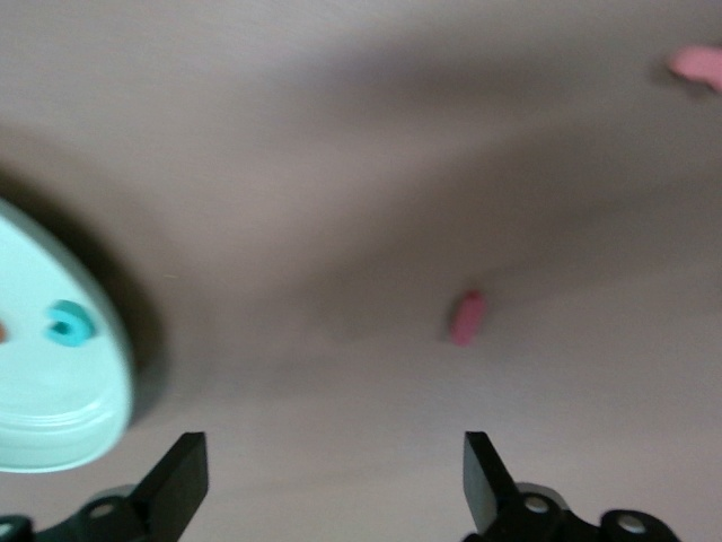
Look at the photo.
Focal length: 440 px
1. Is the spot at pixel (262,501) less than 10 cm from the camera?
no
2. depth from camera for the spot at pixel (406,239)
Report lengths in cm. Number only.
19.5
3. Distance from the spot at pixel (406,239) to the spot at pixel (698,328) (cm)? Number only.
14.6
